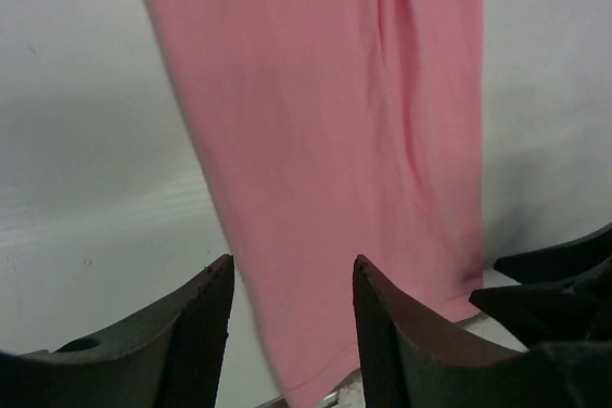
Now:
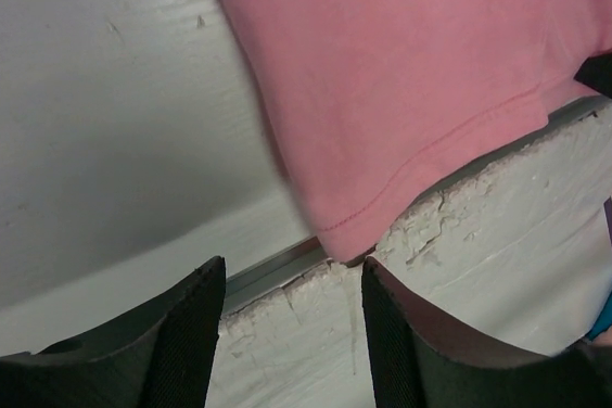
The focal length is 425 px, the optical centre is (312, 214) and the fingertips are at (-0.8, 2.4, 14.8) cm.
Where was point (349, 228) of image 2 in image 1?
[302, 391]
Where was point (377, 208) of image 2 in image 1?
[320, 379]
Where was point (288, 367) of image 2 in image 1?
out of view
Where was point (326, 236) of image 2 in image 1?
[290, 395]
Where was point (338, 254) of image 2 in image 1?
out of view
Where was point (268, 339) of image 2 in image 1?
out of view
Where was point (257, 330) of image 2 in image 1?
out of view
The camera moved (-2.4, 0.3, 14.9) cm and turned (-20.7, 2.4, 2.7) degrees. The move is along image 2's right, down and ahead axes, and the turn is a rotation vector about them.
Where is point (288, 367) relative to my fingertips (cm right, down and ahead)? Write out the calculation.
In image 1: out of view, so can't triangulate
Depth ≈ 24.6 cm
Right of the camera = (x − centre x) × depth / focal length = (288 − 312) × 24.6 / 425 = -1.4 cm
Down from the camera = (y − centre y) × depth / focal length = (367 − 214) × 24.6 / 425 = 8.9 cm
Offset = (right, down, depth) − fingertips = (-1.4, 8.9, 24.6) − (-0.8, 2.4, 14.8) = (-0.6, 6.5, 9.8) cm
Is that point where the fingertips would close? no
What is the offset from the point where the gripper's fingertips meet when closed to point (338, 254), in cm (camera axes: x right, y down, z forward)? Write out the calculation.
In image 1: out of view, so can't triangulate
Depth ≈ 19.9 cm
Right of the camera = (x − centre x) × depth / focal length = (338 − 312) × 19.9 / 425 = 1.2 cm
Down from the camera = (y − centre y) × depth / focal length = (254 − 214) × 19.9 / 425 = 1.9 cm
Offset = (right, down, depth) − fingertips = (1.2, 1.9, 19.9) − (-0.8, 2.4, 14.8) = (2.0, -0.5, 5.1) cm
Is that point where the fingertips would close? no
